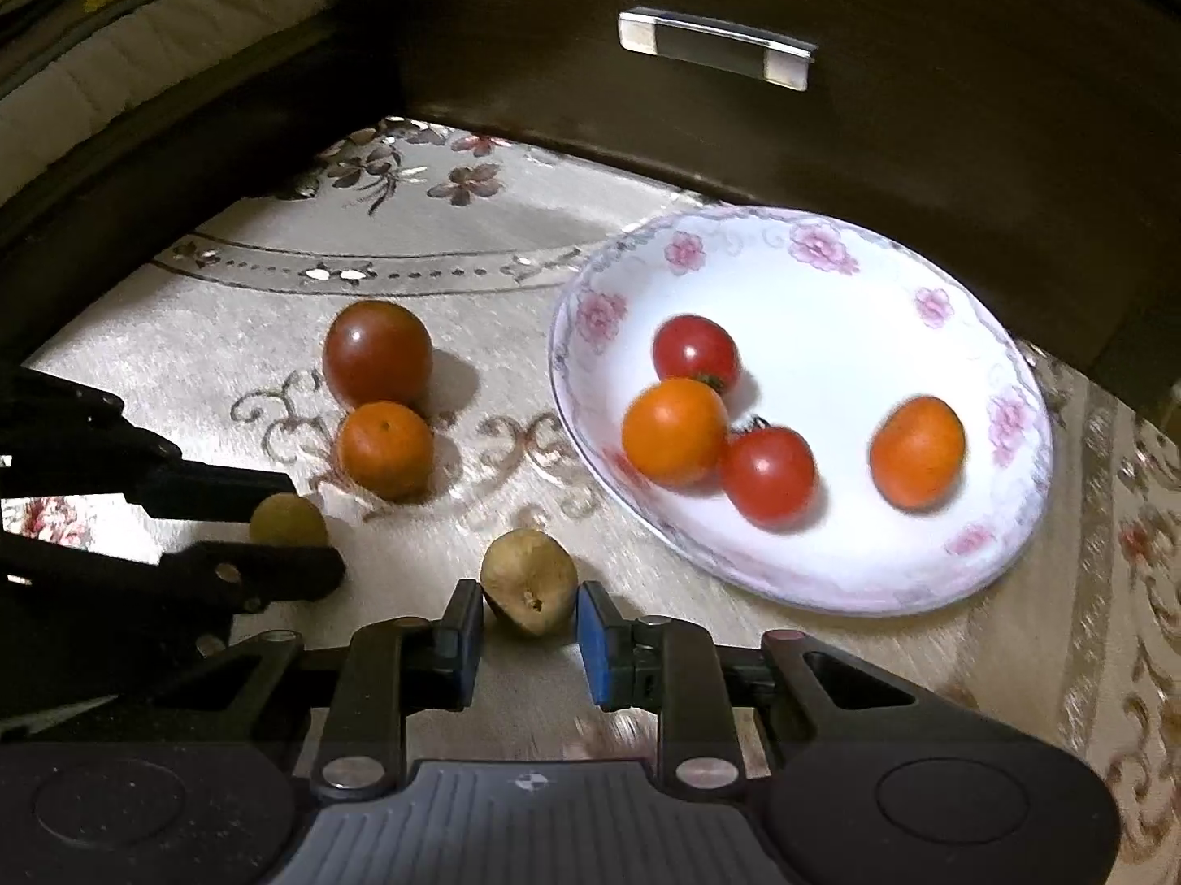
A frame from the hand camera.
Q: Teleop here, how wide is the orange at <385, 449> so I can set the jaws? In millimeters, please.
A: Roughly 33 millimeters.
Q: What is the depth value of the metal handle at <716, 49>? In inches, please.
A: Roughly 8.2 inches.
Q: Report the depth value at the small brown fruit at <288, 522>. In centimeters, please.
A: Roughly 16.3 centimeters.
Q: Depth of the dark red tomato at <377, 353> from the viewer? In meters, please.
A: Roughly 0.191 meters.
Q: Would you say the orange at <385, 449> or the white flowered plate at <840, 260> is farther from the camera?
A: The white flowered plate.
